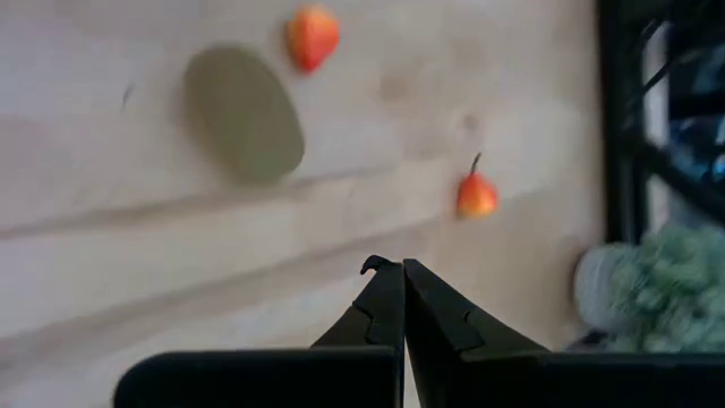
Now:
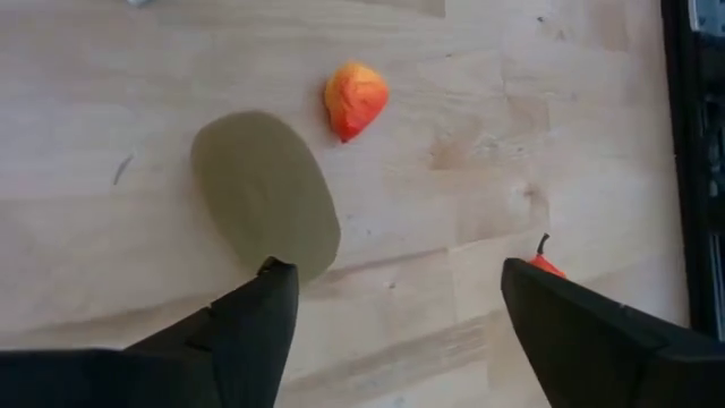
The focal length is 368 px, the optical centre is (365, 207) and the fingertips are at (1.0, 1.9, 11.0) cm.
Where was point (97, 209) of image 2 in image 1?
[111, 125]
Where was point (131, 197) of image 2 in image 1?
[137, 116]
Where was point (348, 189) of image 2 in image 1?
[312, 112]
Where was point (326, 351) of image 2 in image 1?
[297, 242]
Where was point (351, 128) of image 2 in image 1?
[311, 62]
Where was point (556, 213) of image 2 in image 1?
[490, 139]
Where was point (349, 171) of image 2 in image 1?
[312, 98]
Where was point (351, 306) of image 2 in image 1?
[316, 208]
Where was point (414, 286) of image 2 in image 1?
[369, 193]
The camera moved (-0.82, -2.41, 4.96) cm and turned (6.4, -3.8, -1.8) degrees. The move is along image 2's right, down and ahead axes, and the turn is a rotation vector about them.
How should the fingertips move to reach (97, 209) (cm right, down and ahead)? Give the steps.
Match in image 1: (111, 125)
Lens distortion: small
With the camera's turn undone = (111, 125) rotated by (-6.4, 3.8, 1.8) degrees = (152, 163)
Disparity in x = 152 − 97 = 55 px
Pixels from centre = 152 − 365 = -213 px
Depth = (focal length × move right − pixels from centre × move ahead) / disparity = (368 × (-0.82) − (-213) × 4.96) / 55 = (-301.76 − (-1056.48)) / 55 = 754.72 / 55 = 13.7 cm
Right of the camera ≈ -10.1 cm
Down from the camera ≈ 0.1 cm
From the fingertips = (right, down, depth) − fingertips = (-10.1, 0.1, 13.7) − (1.0, 1.9, 11.0) = (-11.1, -1.8, 2.7) cm
Would closing now pinch that exact spot? no
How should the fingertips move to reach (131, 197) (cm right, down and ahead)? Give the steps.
Match in image 1: (137, 116)
Lens distortion: small
With the camera's turn undone = (137, 116) rotated by (-6.4, 3.8, 1.8) degrees = (176, 155)
Disparity in x = 176 − 131 = 45 px
Pixels from centre = 176 − 365 = -189 px
Depth = (focal length × move right − pixels from centre × move ahead) / disparity = (368 × (-0.82) − (-189) × 4.96) / 45 = (-301.76 − (-937.44)) / 45 = 635.68 / 45 = 14.1 cm
Right of the camera = (x − centre x) × depth / focal length = (131 − 365) × 14.1 / 368 = -9.0 cm
Down from the camera = (y − centre y) × depth / focal length = (197 − 207) × 14.1 / 368 = -0.4 cm
From the fingertips = (right, down, depth) − fingertips = (-9.0, -0.4, 14.1) − (1.0, 1.9, 11.0) = (-10.0, -2.3, 3.1) cm
Would closing now pinch that exact spot? no
